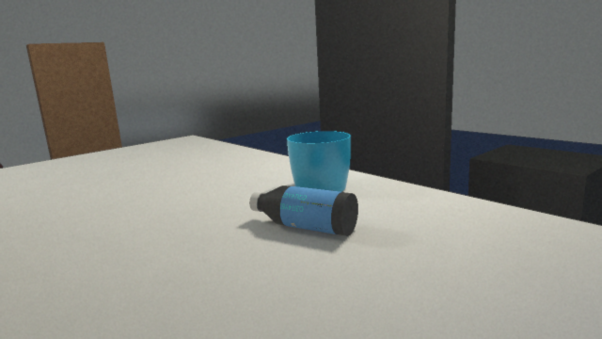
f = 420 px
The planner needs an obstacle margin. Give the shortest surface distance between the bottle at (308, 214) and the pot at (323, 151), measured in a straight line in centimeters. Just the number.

9.5

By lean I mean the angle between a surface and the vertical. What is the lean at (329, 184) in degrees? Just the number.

11

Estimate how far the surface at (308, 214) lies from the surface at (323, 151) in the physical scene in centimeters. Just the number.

17.4

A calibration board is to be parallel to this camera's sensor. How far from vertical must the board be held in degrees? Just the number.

15

